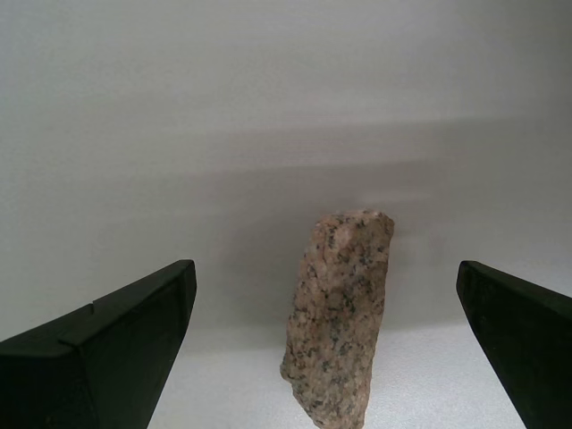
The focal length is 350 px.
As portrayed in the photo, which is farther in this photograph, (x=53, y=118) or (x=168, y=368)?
(x=53, y=118)

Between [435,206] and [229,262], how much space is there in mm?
77

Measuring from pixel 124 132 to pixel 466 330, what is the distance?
14.2cm

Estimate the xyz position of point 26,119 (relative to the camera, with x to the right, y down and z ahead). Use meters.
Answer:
(-0.094, -0.035, 0.123)

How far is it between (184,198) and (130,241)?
0.024 m

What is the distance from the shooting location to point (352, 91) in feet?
0.423

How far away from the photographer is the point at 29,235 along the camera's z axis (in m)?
0.121

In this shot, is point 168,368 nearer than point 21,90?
Yes

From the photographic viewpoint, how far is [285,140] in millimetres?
127

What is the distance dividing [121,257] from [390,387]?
10.6 cm

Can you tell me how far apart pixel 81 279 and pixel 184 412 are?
0.192ft

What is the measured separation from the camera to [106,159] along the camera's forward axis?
0.124m

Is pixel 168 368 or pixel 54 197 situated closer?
pixel 168 368

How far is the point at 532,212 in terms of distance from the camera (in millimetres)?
129

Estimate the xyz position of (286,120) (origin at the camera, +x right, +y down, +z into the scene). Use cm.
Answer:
(-0.2, -3.6, 12.7)

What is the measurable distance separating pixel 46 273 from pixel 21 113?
2.28 inches

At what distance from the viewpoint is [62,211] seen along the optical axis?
0.122 m

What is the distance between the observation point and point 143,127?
0.125 metres

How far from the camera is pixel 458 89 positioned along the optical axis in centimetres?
13.0

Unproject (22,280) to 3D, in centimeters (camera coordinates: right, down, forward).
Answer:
(-9.3, 2.1, 12.0)

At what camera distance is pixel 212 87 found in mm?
127
